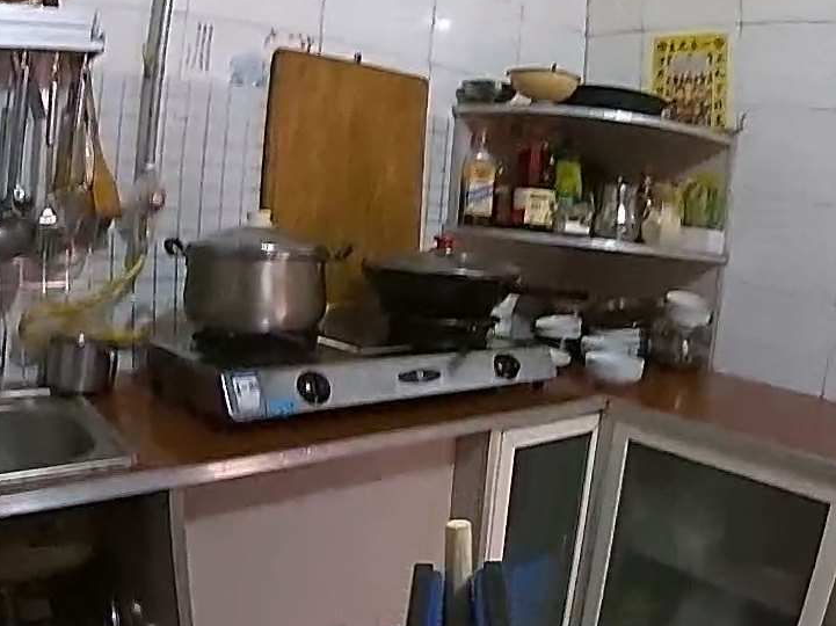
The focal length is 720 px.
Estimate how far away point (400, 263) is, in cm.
135.6
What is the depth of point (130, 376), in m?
1.25
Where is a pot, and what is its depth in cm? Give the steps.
Location: (420, 286)
Opposite edges: (368, 279), (517, 279)
Size in the image = 517 − 368 = 149 px
Actual size ≈ 29.1 cm
Distance from the camera = focal length × actual size / size in the image = 720 × 29.1 / 149 = 140.6 cm
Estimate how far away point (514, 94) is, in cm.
170.8
